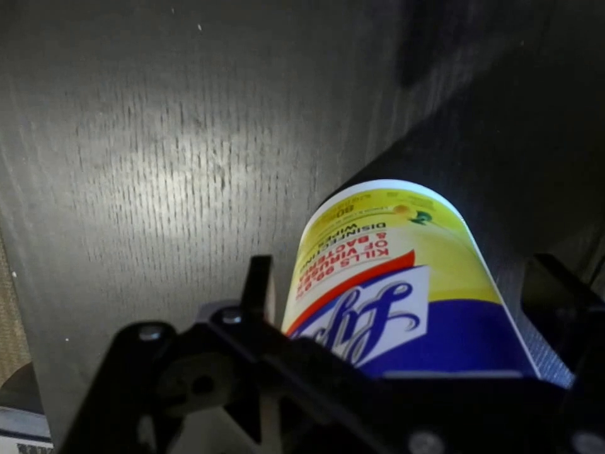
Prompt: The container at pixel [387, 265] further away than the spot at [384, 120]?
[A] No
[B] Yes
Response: A

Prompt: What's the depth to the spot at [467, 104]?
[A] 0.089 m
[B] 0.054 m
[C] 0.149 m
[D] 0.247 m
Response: D

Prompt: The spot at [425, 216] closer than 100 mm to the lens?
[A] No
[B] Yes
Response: A

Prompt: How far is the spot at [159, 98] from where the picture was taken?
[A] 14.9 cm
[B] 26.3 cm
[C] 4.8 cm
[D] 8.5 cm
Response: B

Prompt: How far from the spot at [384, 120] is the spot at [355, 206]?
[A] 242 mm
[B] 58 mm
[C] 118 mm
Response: B

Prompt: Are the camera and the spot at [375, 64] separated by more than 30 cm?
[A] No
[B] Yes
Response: A

